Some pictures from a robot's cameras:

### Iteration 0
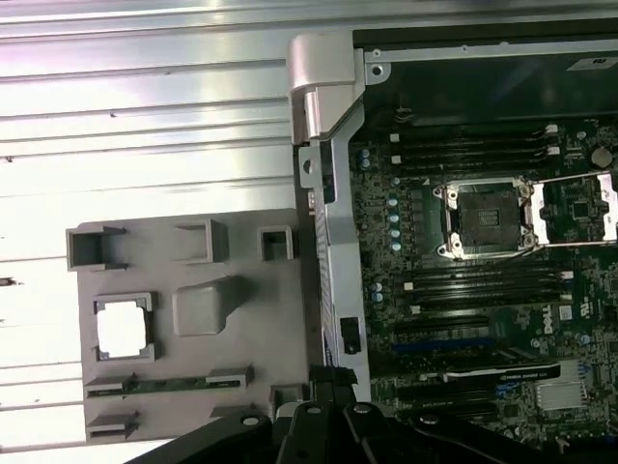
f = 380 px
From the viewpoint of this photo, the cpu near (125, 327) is 34.8 cm away.

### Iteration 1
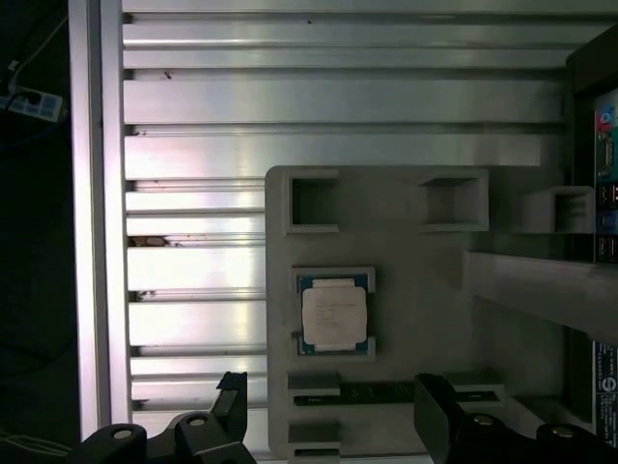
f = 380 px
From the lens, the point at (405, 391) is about 26.4 cm away.
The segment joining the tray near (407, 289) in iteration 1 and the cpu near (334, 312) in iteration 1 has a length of 5.7 cm.

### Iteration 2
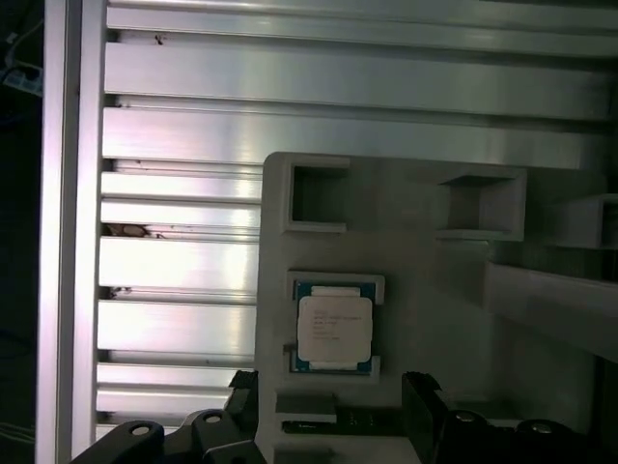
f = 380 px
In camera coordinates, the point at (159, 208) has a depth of 23.7 cm.
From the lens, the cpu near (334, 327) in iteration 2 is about 22.0 cm away.
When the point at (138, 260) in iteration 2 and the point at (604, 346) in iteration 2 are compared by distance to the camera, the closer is the point at (604, 346) in iteration 2.
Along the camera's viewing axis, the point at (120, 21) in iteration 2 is 23.2 cm out.
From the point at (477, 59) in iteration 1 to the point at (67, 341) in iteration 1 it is 123.5 cm.
